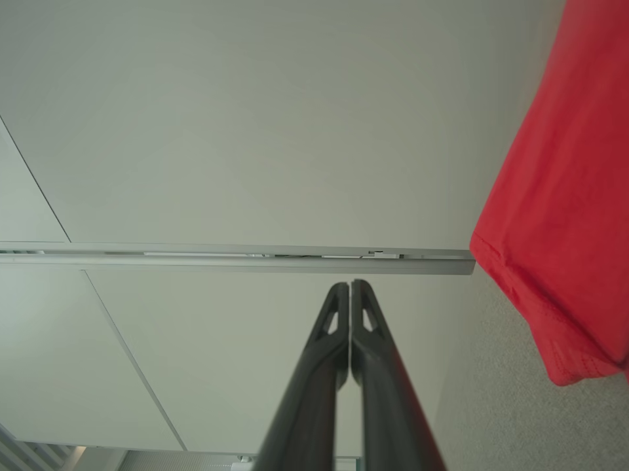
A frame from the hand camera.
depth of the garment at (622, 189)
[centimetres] 11.9 cm
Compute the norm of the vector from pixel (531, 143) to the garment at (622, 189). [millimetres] 77 mm
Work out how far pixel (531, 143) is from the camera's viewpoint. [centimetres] 18.7 cm
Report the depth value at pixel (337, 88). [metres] 0.615 m
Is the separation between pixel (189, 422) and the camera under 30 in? No
